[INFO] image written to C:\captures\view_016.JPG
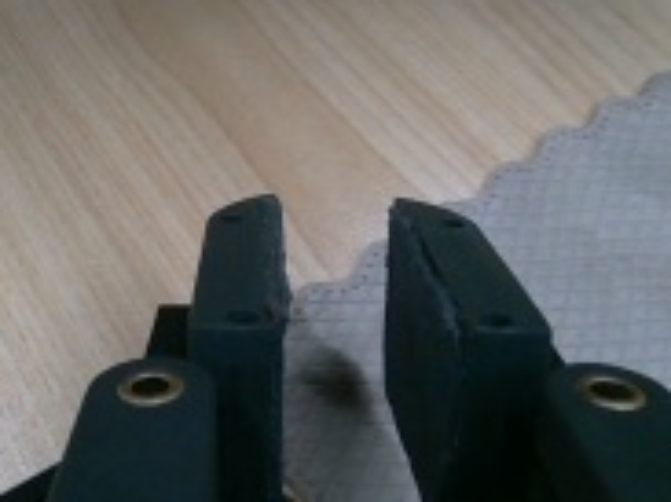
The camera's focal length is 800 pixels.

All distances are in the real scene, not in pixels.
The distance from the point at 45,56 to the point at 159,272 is 5 cm.
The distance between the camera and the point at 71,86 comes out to 14 cm.
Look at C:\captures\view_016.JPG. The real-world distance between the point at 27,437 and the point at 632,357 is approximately 9 cm.
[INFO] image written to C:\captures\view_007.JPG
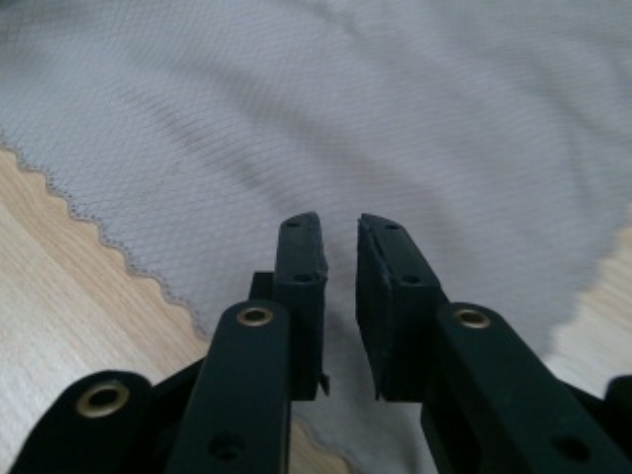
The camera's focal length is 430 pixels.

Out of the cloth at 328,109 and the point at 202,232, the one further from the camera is the cloth at 328,109.
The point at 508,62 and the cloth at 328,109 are 8 cm apart.
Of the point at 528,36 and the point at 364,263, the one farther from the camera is the point at 528,36.
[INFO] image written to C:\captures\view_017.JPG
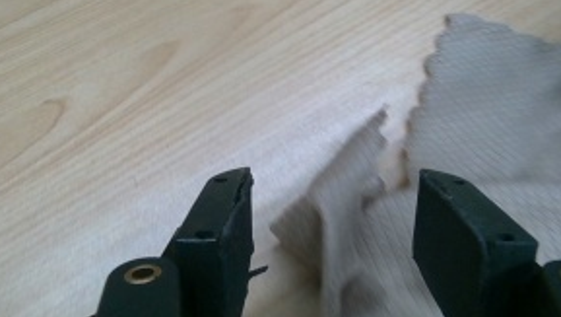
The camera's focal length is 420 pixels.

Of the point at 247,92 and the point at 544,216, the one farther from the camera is the point at 247,92.
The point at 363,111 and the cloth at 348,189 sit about 5 cm from each other.
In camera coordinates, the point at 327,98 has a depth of 17 cm.
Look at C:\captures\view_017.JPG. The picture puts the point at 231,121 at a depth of 16 cm.
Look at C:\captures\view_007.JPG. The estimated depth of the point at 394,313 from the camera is 8 cm.
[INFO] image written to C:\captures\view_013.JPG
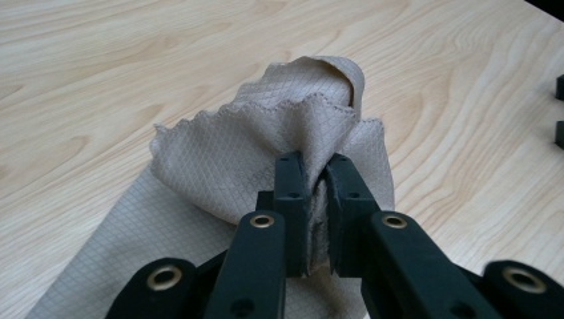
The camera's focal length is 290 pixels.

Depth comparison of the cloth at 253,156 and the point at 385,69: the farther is the point at 385,69.
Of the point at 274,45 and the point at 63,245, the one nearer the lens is the point at 63,245.
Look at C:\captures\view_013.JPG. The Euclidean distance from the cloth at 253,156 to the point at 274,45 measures 17 cm.
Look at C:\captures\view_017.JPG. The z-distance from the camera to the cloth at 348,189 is 12 cm.
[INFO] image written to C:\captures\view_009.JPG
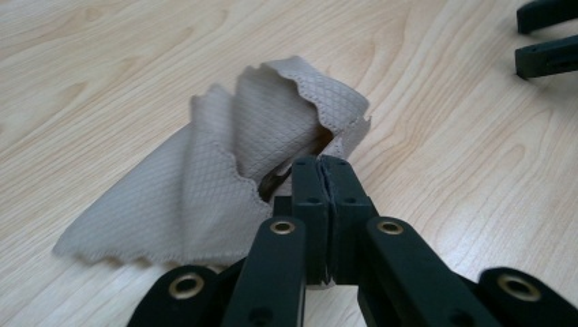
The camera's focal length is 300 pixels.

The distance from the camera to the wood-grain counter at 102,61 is 20 cm.
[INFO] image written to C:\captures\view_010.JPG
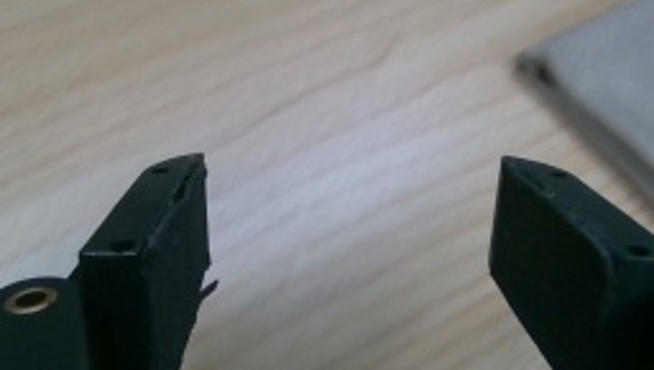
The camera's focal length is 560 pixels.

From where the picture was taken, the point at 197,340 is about 12 cm away.
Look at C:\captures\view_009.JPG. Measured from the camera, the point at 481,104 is 21 cm away.
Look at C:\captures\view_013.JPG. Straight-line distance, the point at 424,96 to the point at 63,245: 27 cm.
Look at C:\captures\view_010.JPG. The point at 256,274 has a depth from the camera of 13 cm.
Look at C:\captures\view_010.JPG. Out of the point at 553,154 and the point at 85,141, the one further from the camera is the point at 553,154.
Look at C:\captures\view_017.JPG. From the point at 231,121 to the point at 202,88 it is 2 cm.
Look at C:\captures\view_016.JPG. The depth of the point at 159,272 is 13 cm.
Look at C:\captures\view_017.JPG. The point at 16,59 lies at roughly 18 cm from the camera.
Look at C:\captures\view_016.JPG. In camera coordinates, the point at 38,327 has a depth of 12 cm.
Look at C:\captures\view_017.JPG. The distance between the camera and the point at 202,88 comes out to 17 cm.
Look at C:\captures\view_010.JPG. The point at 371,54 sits 16 cm from the camera.
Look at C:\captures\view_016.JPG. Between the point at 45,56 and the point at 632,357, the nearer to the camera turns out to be the point at 632,357.
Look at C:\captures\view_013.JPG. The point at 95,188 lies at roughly 16 cm from the camera.
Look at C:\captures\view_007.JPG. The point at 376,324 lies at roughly 8 cm from the camera.
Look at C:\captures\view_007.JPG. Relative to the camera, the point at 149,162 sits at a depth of 14 cm.
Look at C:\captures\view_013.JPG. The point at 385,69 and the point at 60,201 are 26 cm apart.
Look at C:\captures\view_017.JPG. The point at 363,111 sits 16 cm from the camera.
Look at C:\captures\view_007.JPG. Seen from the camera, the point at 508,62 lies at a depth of 17 cm.
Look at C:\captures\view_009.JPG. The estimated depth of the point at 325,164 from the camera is 10 cm.
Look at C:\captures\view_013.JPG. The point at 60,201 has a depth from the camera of 16 cm.
